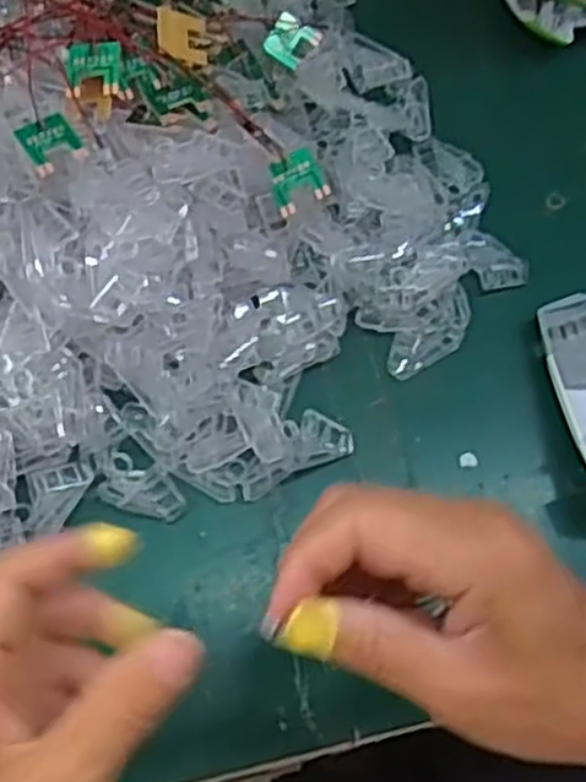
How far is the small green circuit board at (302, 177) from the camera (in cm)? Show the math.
Edge pixels: (296, 150), (321, 200)
Physical size ≈ 2.6 cm
Size in the image = √((321 - 296)² + (200 - 150)²) = 56 px
Focal length ≈ 910 px
Depth = focal length · physical size / size in the image = 910 · 2.6 / 56 = 42.2 cm
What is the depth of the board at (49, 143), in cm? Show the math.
Edge pixels: (26, 155), (74, 127)
Physical size ≈ 2.4 cm
Size in the image = √((74 - 26)² + (155 - 127)²) = 56 px
Depth = focal length · physical size / size in the image = 910 · 2.4 / 56 = 39.0 cm
